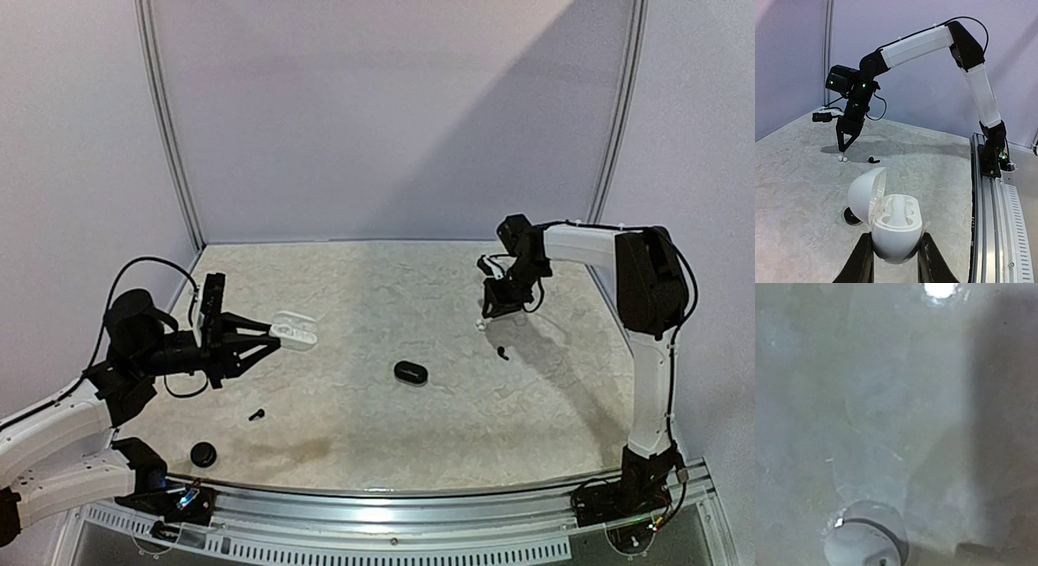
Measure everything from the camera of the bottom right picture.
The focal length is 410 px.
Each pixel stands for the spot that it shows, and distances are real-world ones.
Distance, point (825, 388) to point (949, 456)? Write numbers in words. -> forty millimetres
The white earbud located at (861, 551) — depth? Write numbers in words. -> one hundred nineteen millimetres
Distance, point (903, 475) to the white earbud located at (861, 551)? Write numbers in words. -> twenty-seven millimetres
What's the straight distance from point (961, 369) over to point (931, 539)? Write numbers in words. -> fifty-one millimetres
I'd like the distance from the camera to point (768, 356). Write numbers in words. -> one hundred sixteen millimetres
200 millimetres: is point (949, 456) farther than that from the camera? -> no
